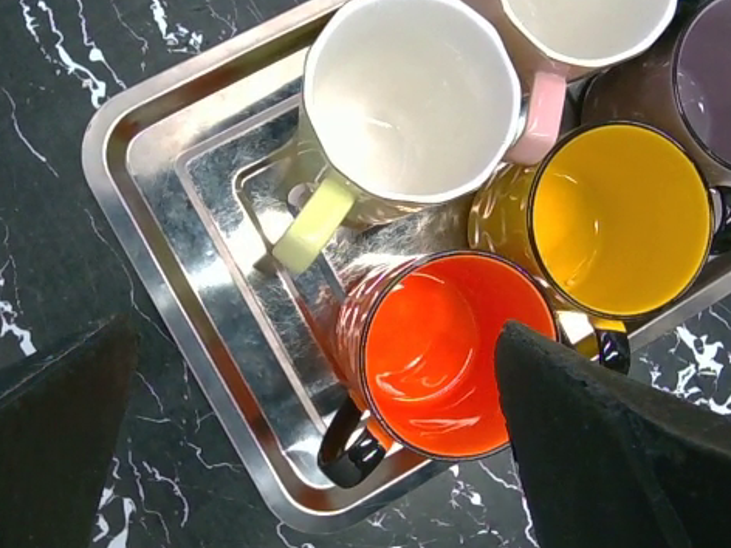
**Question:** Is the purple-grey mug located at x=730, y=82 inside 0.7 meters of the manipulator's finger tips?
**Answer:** yes

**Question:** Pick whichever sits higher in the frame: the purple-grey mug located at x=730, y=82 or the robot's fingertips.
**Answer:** the purple-grey mug located at x=730, y=82

